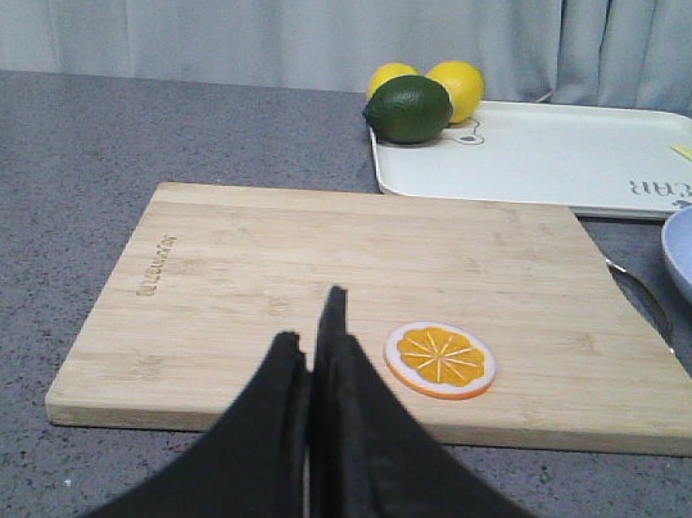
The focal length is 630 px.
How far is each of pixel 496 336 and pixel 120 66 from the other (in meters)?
0.60

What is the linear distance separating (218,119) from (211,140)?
6.0cm

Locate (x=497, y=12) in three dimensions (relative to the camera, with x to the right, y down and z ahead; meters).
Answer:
(0.179, -0.293, 0.748)

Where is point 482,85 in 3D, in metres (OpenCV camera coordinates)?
(0.147, -0.188, 0.682)

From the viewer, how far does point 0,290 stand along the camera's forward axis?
388mm

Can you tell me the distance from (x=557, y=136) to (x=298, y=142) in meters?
0.28

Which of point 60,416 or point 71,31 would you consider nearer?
point 60,416

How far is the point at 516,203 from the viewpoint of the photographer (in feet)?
1.68

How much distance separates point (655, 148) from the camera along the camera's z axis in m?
0.68

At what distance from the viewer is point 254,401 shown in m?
0.09

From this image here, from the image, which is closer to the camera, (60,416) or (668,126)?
(60,416)

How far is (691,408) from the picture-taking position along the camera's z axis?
1.086 ft

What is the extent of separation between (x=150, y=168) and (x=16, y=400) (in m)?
0.28

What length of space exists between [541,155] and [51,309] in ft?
1.56

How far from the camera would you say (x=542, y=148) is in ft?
2.15

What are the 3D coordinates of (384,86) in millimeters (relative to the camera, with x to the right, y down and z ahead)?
(38, -172, 622)

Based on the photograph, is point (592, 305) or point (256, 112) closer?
point (592, 305)

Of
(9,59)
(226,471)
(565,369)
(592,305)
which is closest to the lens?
(226,471)

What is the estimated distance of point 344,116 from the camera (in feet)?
2.33

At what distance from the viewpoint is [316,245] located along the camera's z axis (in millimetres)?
431

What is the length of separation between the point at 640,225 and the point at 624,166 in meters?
0.12

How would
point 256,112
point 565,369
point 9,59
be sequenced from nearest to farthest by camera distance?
point 565,369
point 256,112
point 9,59

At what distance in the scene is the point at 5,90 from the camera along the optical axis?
70.0 centimetres
